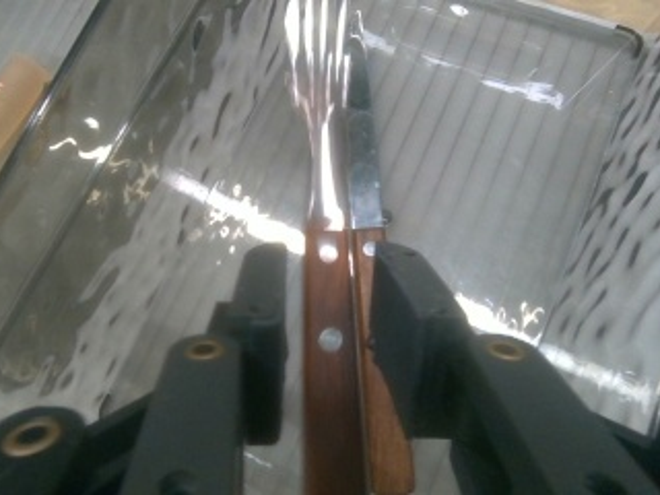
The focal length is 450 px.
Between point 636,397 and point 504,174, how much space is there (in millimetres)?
106

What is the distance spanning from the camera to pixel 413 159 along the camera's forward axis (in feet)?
0.658

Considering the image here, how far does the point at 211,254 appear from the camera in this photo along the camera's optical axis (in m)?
0.192

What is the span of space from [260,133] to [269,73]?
28 mm

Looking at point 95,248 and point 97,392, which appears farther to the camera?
point 97,392

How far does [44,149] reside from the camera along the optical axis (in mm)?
130

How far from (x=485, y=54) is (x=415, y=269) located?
0.516 feet

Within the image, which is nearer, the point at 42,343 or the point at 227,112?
the point at 42,343

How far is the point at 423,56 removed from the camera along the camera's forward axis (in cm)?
21.2

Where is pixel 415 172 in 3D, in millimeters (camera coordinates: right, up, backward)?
(37, 33, -199)

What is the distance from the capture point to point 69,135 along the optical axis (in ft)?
0.453

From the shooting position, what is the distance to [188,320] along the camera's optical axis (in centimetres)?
18.5

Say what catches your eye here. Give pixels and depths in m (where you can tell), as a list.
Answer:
- knife (361, 176): 0.182 m
- fork (326, 176)

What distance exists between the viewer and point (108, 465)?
0.061 meters

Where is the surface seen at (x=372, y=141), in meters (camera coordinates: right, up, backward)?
(0.017, 0.045, -0.192)

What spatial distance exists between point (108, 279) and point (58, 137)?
0.048m

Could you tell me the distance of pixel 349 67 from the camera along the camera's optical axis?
19.9 centimetres

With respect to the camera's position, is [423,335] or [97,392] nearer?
[423,335]
